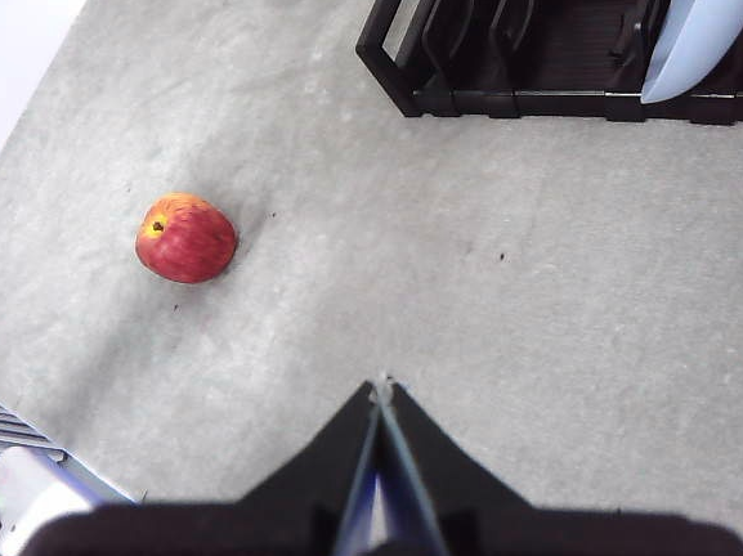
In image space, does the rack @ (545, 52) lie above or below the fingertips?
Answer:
above
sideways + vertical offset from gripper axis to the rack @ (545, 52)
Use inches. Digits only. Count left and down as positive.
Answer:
(-5, -3)
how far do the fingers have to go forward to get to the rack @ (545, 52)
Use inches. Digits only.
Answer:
13
